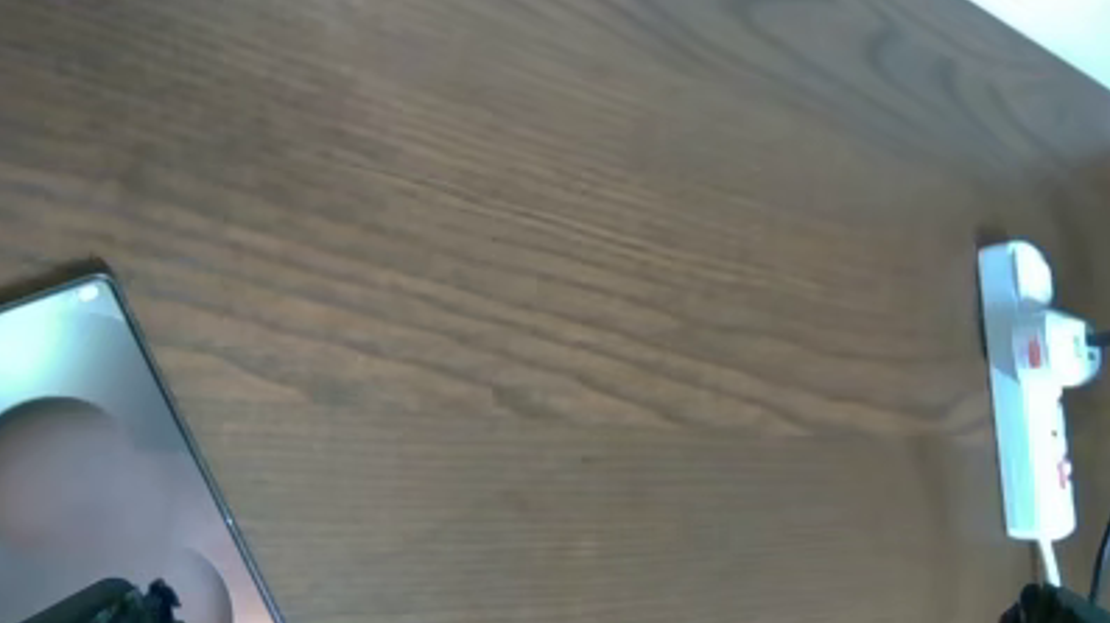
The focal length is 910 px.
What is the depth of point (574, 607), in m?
0.385
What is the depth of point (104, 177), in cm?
29.7
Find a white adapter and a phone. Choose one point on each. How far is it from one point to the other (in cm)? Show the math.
White adapter: at (1044, 358), depth ≈ 60.0 cm
Phone: at (6, 412), depth ≈ 26.1 cm
Difference in the image plane ≈ 47.0 cm
Depth difference = 60.0 − 26.1 = 33.9 cm
Distance = √(difference in the image plane² + depth difference²) = √(47.0² + 33.9²) = 58.0 cm
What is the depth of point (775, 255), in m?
0.512
